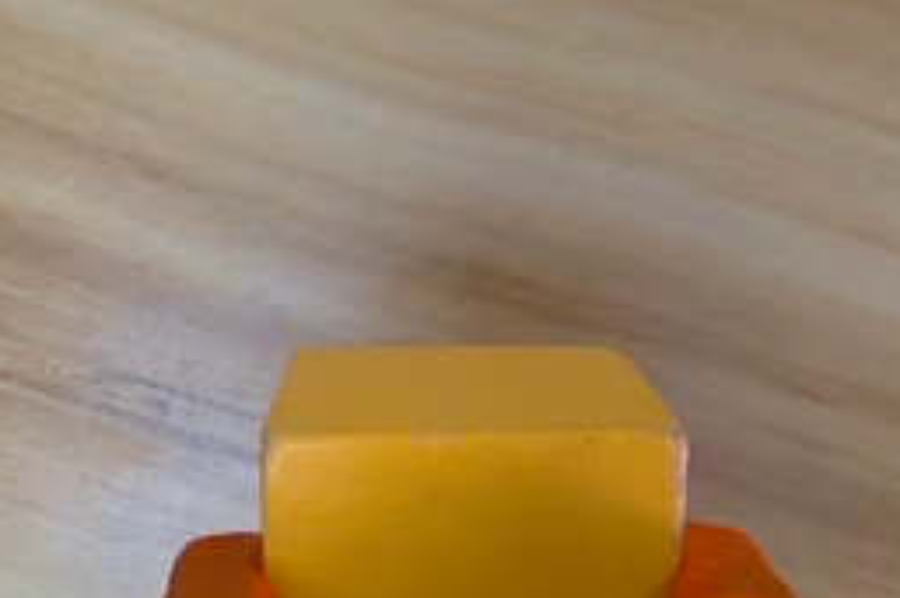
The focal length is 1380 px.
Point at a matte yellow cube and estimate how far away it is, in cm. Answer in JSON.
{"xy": [467, 505], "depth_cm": 12.9}
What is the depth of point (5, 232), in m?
0.236
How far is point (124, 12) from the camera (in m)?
0.228
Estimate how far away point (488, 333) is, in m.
0.236
